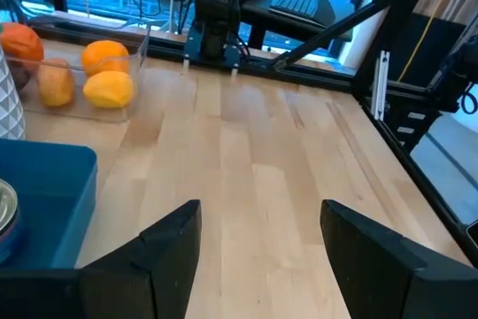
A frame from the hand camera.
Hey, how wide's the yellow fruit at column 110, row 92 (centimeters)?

~7.4 centimeters.

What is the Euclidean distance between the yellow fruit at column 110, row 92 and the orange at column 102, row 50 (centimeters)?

~8.5 centimeters.

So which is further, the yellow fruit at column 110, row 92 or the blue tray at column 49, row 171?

The yellow fruit.

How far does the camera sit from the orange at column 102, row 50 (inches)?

~18.0 inches.

